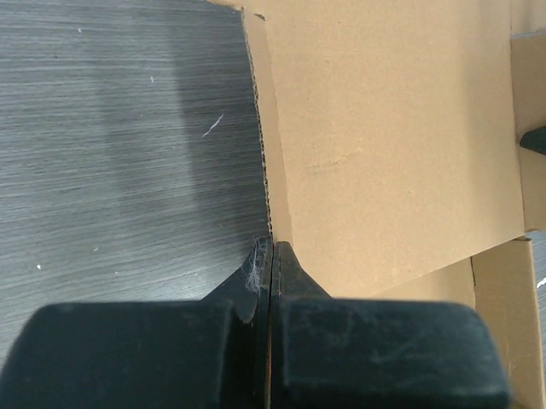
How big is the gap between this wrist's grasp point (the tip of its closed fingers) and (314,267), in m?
0.075

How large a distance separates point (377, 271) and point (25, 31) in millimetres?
290

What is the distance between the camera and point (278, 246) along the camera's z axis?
133 millimetres

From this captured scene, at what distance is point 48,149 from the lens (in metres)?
0.227

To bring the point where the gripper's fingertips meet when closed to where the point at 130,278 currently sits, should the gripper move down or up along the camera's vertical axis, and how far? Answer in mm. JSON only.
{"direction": "down", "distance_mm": 37}

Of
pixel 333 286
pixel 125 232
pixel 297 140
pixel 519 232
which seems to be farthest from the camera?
pixel 519 232

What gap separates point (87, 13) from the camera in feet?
0.763

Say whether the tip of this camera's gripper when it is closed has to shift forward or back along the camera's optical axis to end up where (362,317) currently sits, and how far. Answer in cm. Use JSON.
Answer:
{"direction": "back", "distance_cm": 11.6}

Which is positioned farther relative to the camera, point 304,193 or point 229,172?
point 229,172

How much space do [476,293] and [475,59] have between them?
0.231 meters

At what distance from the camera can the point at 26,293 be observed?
0.224 metres

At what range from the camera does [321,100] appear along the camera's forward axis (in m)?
0.205

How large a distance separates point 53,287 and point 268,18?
226 millimetres

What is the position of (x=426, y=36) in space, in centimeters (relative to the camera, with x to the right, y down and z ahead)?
(11.3, -12.5, 24.3)

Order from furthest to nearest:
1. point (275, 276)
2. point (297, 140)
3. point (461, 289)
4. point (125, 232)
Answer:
point (461, 289) > point (125, 232) > point (297, 140) > point (275, 276)

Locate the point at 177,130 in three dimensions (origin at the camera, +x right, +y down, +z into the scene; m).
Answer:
(-0.074, -0.058, 0.256)

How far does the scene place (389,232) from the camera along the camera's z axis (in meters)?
0.238

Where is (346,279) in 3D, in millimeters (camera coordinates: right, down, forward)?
(50, 50, 227)

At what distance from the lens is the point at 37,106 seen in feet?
0.734

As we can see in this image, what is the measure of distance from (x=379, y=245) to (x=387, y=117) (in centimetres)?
9.0

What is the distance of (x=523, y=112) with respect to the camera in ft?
0.942

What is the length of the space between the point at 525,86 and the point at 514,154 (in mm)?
58

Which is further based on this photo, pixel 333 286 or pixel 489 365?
pixel 333 286

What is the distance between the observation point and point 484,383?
0.030 metres

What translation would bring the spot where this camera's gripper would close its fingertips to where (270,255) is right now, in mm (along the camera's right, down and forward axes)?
(1, 1, -27)

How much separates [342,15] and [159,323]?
0.230m

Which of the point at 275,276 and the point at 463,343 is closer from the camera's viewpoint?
the point at 463,343
